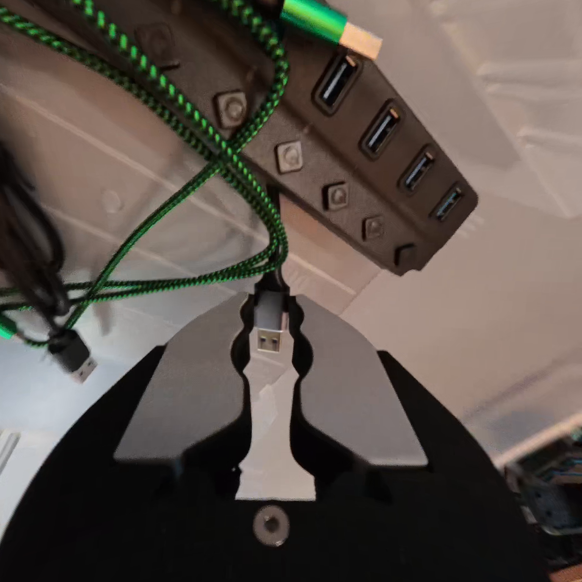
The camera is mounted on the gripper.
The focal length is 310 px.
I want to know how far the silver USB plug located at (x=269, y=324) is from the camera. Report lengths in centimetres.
Somewhere near 14.4 centimetres.
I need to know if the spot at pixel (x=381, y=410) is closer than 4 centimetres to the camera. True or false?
false
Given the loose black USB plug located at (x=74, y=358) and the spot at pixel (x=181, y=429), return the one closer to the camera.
Should be the spot at pixel (x=181, y=429).
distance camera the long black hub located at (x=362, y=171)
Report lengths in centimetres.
The camera is 11.5 centimetres from the long black hub located at (x=362, y=171).
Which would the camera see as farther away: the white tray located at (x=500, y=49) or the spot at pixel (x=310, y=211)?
The spot at pixel (x=310, y=211), I'd say.
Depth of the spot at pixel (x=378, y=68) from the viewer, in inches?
It's 4.2 inches away.
